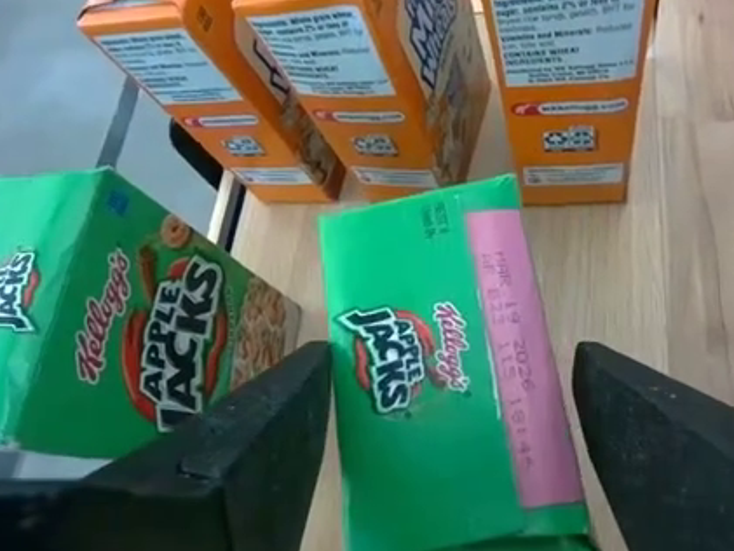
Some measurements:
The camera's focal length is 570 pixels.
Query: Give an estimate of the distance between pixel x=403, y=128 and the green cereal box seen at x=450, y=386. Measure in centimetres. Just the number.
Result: 12.1
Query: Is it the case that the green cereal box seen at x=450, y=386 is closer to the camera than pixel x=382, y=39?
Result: Yes.
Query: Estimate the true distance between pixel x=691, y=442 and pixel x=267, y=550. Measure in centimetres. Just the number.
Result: 5.5
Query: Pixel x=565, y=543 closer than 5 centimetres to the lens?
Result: No.
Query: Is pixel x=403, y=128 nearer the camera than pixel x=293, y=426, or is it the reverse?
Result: pixel x=293, y=426
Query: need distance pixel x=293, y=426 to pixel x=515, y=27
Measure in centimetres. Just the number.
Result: 11.9
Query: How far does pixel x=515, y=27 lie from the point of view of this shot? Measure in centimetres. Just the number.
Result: 14.6
